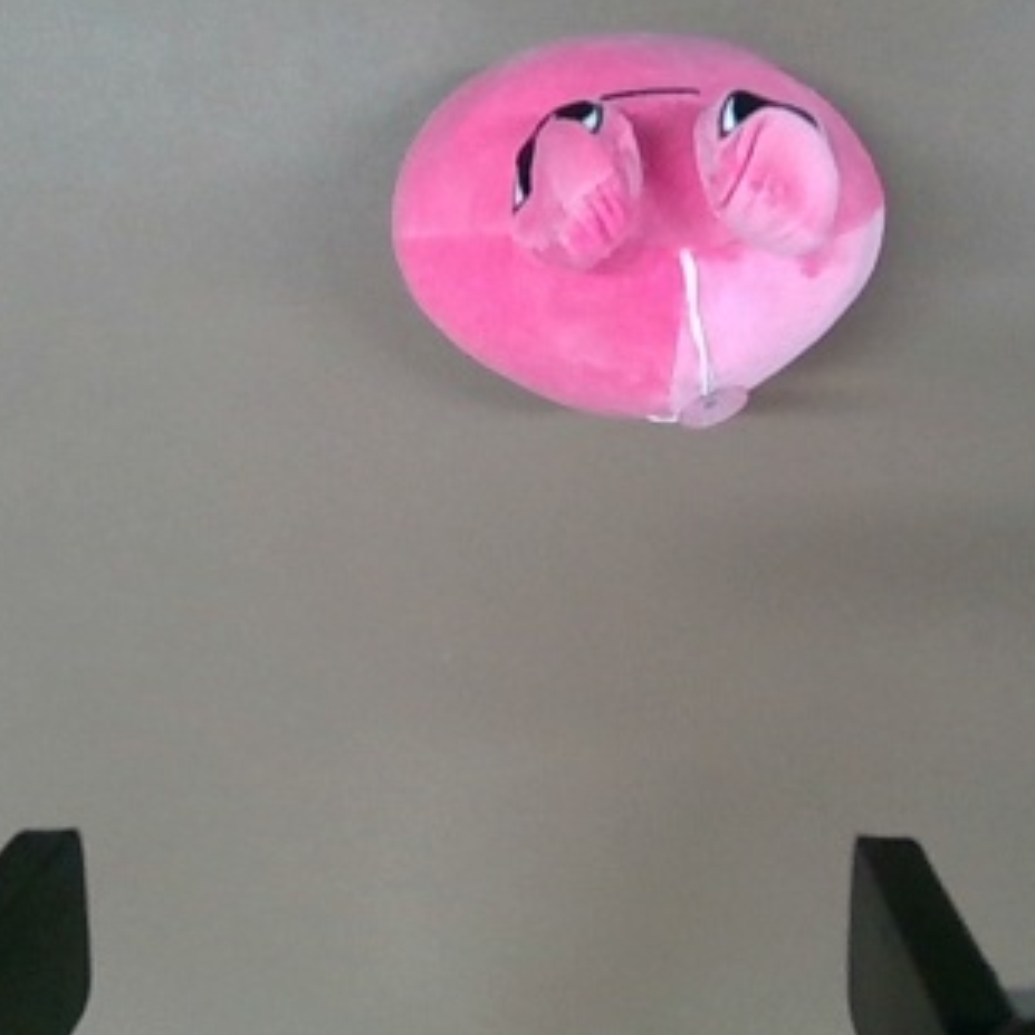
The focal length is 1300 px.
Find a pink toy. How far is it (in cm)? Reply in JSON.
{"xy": [631, 216], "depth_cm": 42.1}
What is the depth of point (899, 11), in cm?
56.4
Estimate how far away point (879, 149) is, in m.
0.576
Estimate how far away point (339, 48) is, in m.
0.582
